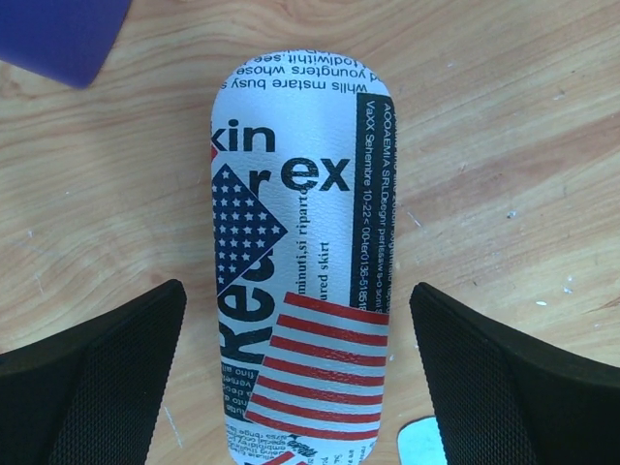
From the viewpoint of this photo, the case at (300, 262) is 13.1 centimeters away.
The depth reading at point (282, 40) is 15.1 centimeters.
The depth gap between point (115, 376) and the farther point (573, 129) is 6.1 centimeters.
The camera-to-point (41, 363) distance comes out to 7.2 centimeters.
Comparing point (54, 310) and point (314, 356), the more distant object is point (54, 310).
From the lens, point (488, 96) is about 15.4 centimeters away.
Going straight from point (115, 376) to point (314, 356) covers 6.6 centimeters.
